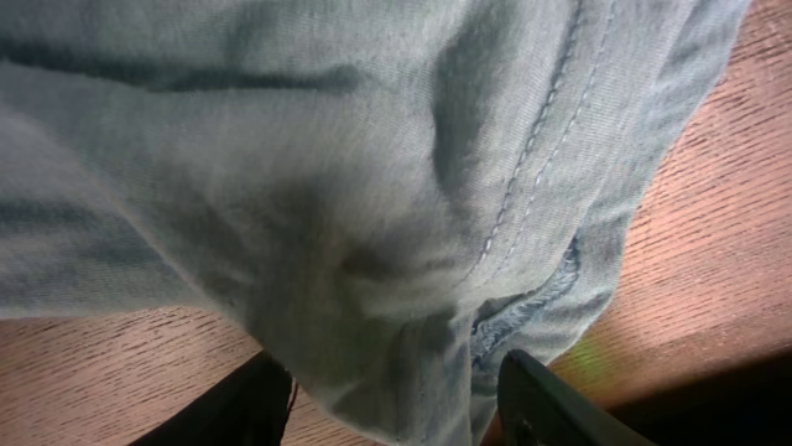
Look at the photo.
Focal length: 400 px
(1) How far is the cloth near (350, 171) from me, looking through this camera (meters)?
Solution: around 0.080 m
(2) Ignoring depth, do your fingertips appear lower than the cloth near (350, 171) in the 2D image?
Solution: yes
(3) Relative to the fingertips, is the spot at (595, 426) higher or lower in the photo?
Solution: lower
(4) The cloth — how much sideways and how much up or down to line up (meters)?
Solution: left: 0.008 m and up: 0.047 m
